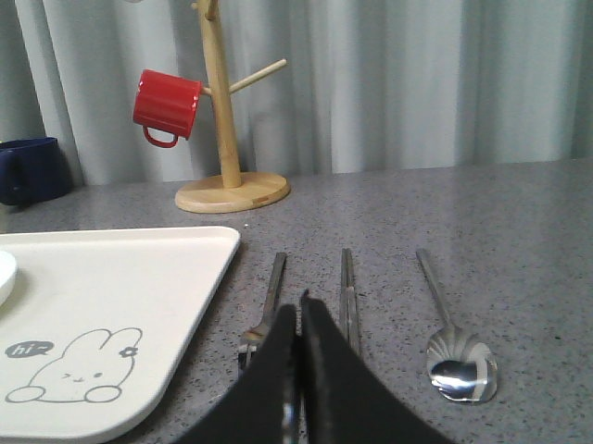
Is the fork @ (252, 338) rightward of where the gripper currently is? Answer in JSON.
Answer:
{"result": false}
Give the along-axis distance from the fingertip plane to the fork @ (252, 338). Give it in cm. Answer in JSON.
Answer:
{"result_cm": 13.0}
